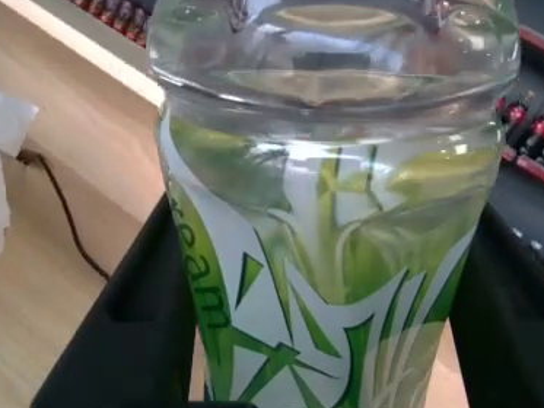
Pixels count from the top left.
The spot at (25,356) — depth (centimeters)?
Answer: 29.9 cm
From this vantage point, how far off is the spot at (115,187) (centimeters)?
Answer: 58.4 cm
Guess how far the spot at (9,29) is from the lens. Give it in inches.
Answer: 23.8 in
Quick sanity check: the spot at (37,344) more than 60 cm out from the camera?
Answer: No
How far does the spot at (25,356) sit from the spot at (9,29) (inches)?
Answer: 18.7 in
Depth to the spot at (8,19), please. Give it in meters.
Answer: 0.602 m
